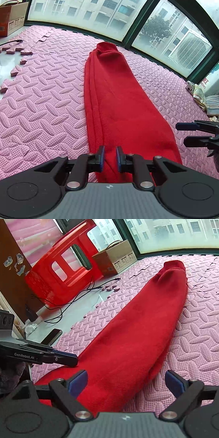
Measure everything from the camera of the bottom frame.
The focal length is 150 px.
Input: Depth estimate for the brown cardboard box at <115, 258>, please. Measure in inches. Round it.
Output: 27 in
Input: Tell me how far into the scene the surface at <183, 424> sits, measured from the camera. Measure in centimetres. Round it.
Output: 4 cm
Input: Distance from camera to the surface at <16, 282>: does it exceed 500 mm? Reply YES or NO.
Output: YES
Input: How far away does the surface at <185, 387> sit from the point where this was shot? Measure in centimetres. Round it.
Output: 8 cm
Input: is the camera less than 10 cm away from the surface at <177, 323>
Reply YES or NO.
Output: NO
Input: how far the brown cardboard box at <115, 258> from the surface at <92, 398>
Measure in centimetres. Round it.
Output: 69 cm
